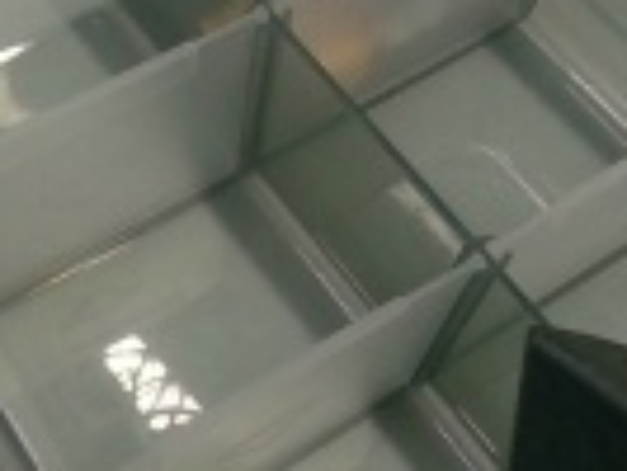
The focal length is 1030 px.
**Of the two, the spot at pixel (337, 397) and the spot at pixel (610, 261), which one is farther back?**
the spot at pixel (610, 261)

**Of the two, the spot at pixel (619, 228) and the spot at pixel (506, 40), which one is farther back?**
the spot at pixel (506, 40)

**Of the two, the spot at pixel (572, 256) and the spot at pixel (200, 421), which one is farther back?**
the spot at pixel (572, 256)

**How far from the camera would you say the spot at pixel (492, 284) is? In inches, please. A rough figure will do.**
6 inches

**What's the 3D distance the spot at pixel (337, 397) to the spot at pixel (572, 256)? In inches, please. A rough figure will do.**
2 inches

